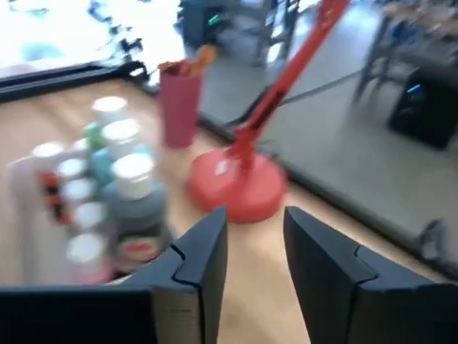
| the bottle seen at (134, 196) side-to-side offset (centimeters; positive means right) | -8.4 |
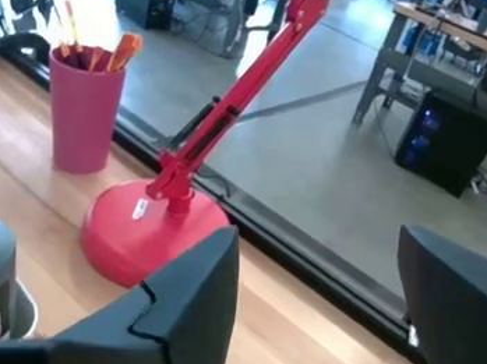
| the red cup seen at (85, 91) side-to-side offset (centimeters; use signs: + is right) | -21.8 |
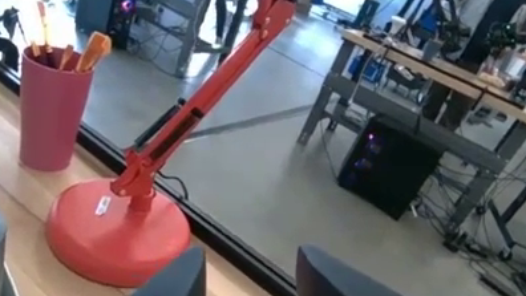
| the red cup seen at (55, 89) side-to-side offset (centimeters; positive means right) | -18.6 |
